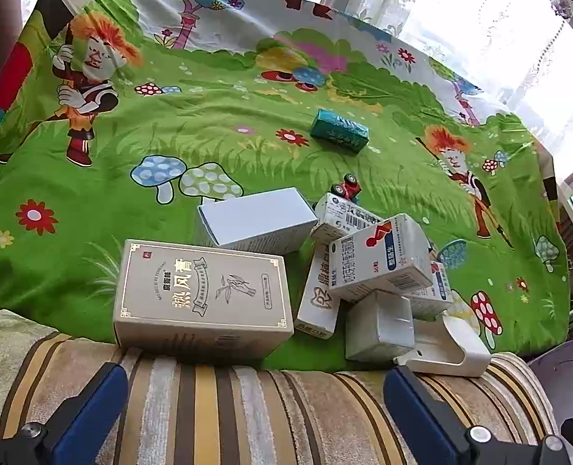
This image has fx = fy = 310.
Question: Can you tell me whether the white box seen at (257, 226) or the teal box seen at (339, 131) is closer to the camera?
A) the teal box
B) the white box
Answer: B) the white box

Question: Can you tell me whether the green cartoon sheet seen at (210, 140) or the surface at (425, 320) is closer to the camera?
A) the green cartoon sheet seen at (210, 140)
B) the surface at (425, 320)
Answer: B) the surface at (425, 320)

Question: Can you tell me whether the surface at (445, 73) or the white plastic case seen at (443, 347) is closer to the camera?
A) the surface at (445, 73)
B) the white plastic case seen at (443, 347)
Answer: B) the white plastic case seen at (443, 347)

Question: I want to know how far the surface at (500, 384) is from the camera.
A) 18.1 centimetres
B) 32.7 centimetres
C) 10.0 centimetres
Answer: A) 18.1 centimetres

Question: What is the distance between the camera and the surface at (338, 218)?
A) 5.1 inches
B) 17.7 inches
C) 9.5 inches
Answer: C) 9.5 inches

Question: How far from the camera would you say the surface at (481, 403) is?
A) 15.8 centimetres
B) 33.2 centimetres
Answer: A) 15.8 centimetres

